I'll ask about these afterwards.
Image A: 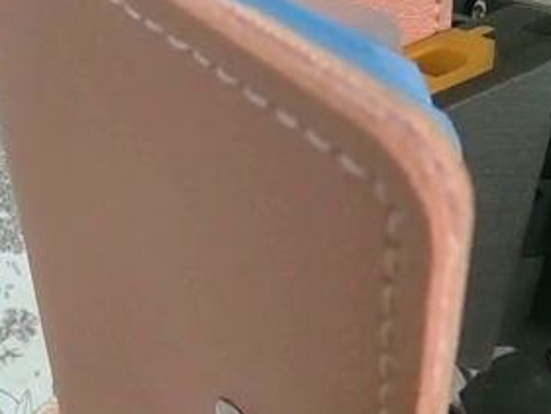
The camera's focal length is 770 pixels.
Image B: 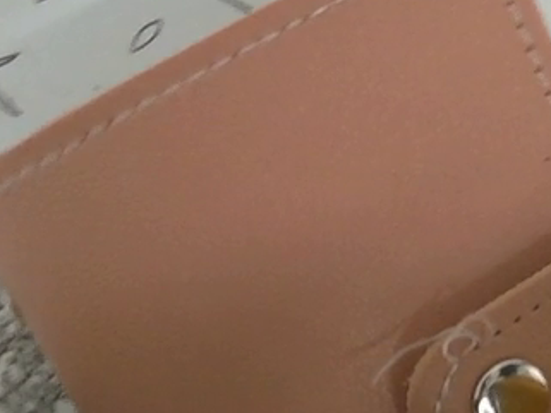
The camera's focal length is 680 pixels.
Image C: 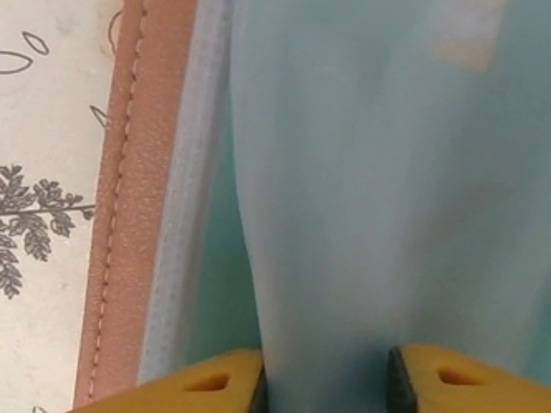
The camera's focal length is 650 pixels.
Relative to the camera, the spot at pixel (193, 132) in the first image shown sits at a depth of 7.5 cm.
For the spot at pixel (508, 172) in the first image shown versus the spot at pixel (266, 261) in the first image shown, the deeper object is the spot at pixel (508, 172) in the first image shown.
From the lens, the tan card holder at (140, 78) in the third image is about 9.6 cm away.
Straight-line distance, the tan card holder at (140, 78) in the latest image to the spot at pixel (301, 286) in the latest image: 3.8 cm.
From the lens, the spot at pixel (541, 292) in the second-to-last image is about 7.8 cm away.
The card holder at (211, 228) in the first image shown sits 7.9 cm from the camera.
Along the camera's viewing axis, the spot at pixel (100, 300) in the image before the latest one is 8.1 cm out.
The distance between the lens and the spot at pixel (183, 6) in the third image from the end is 6.9 cm.
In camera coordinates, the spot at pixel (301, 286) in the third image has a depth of 9.5 cm.
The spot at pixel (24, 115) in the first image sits 10.4 cm from the camera.
